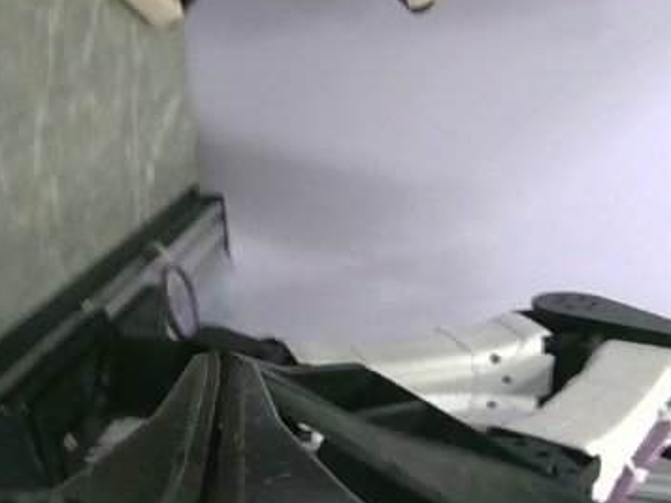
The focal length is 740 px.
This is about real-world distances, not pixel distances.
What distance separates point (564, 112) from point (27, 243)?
49.6cm

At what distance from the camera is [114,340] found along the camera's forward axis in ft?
1.74

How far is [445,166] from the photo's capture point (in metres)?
0.74

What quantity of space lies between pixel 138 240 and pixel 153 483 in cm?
53.8

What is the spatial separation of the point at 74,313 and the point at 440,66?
1.335ft

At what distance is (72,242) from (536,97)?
442 millimetres

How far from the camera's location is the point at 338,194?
770 mm

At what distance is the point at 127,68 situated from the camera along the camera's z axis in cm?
56.8

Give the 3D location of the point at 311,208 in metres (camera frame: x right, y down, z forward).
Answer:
(-0.026, -0.045, 0.780)

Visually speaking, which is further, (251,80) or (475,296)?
(475,296)

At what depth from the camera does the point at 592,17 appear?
0.67 m

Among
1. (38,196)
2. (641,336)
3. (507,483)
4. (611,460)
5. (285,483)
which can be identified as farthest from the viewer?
(641,336)

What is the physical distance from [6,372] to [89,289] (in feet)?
0.35

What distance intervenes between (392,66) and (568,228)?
0.24 m

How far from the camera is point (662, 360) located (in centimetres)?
49.4

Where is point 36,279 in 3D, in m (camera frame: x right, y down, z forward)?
(-0.191, 0.018, 0.454)

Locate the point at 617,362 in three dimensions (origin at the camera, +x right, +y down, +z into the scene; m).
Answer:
(0.181, 0.073, 0.494)

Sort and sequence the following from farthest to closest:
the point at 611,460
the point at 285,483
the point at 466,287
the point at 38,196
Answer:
1. the point at 466,287
2. the point at 38,196
3. the point at 611,460
4. the point at 285,483

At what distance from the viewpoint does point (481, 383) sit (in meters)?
0.53

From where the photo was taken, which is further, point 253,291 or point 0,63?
point 253,291

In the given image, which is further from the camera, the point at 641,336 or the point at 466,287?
the point at 466,287

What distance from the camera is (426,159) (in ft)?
2.44

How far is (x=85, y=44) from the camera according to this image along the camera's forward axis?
50.5 centimetres
